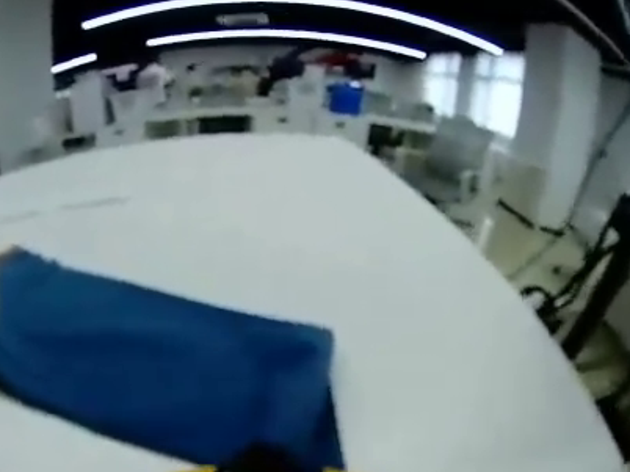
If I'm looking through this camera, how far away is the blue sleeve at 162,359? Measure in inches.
approx. 6.3in
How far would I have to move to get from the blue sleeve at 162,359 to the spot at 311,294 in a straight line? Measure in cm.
approx. 11.7cm
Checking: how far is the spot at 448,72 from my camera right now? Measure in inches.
approx. 210.8in
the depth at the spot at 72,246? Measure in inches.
approx. 11.6in
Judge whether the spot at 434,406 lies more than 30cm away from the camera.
no
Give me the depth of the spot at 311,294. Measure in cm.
approx. 24.0cm
